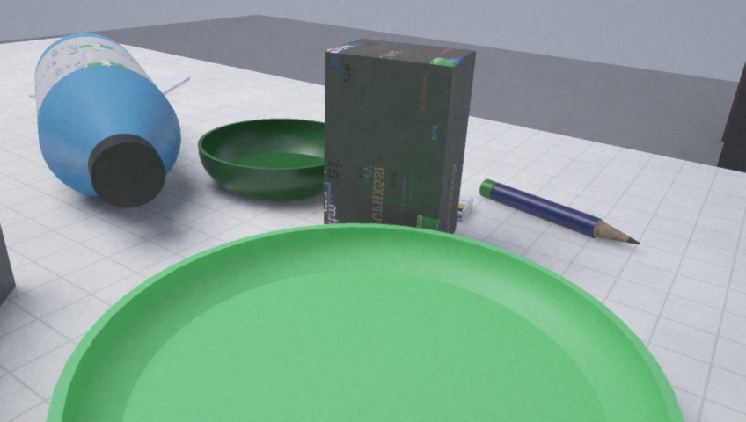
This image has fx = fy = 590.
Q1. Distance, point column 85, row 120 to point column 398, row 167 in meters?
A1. 0.14

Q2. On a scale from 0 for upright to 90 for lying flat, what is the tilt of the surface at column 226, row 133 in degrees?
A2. 6

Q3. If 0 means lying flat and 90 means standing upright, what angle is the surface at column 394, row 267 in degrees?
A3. 30

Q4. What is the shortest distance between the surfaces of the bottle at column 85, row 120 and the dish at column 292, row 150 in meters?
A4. 0.01

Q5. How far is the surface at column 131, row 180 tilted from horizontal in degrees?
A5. 90

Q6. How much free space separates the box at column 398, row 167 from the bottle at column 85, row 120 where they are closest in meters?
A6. 0.07

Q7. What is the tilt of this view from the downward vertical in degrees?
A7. 65

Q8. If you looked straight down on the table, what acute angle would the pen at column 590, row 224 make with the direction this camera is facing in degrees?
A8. 46

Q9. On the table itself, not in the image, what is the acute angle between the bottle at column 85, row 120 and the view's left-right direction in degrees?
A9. 62

